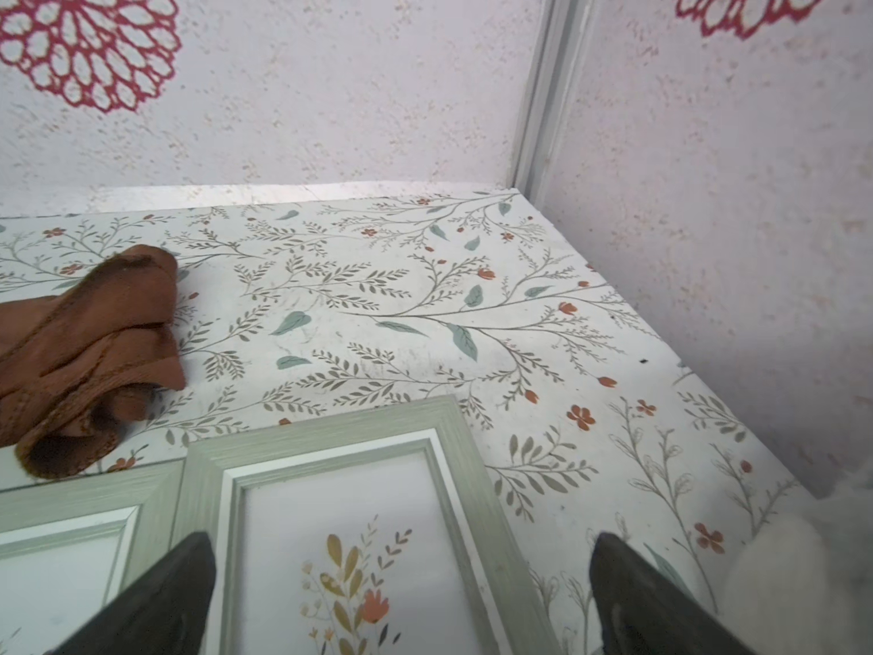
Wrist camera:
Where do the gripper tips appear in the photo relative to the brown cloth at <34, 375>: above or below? below
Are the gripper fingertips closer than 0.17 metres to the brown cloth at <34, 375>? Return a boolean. false
